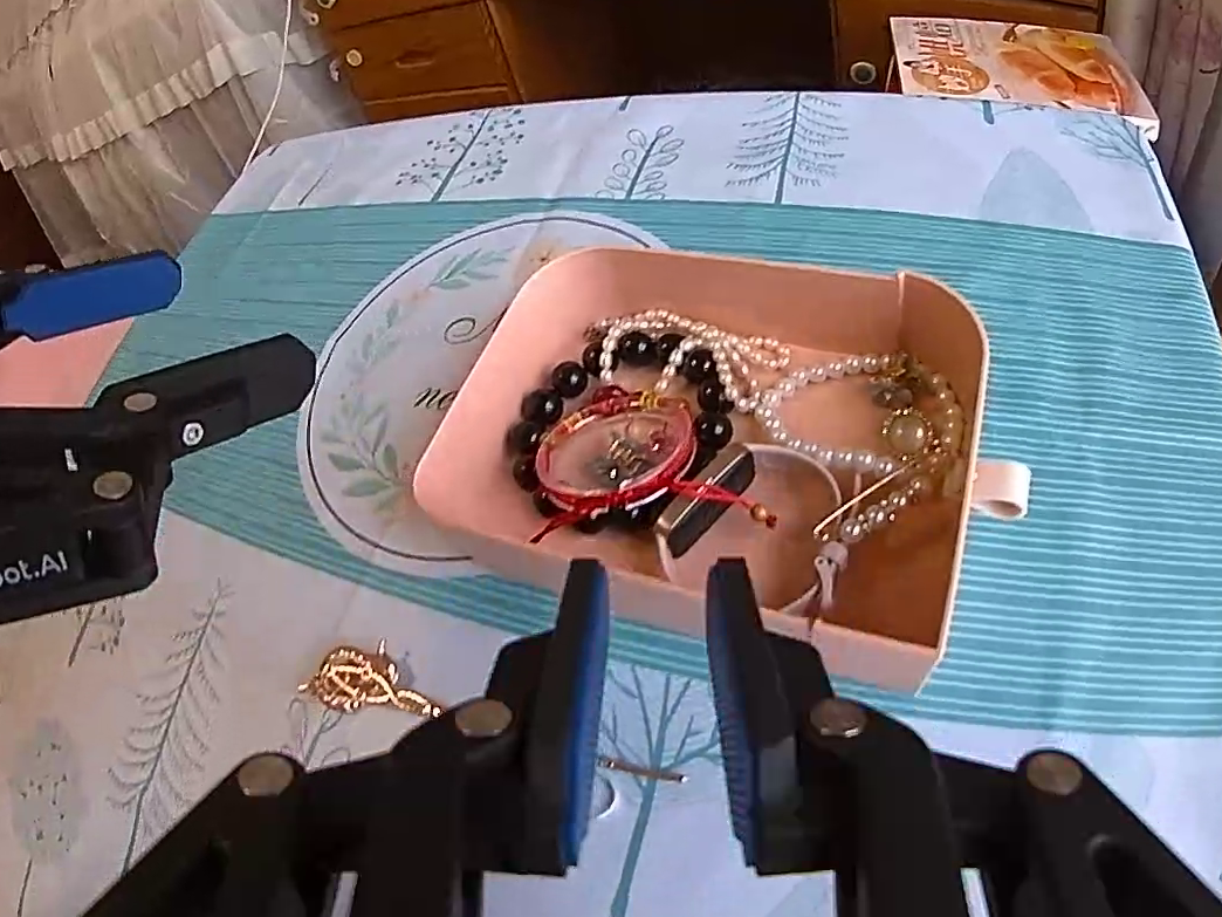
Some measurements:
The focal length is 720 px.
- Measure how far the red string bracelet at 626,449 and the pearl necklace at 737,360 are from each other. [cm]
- About 5.8 cm
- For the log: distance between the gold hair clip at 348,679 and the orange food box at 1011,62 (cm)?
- About 69.7 cm
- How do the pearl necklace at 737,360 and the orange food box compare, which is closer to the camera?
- The pearl necklace
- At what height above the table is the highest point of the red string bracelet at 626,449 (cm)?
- About 3.3 cm
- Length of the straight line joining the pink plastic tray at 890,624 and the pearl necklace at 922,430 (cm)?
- About 7.2 cm
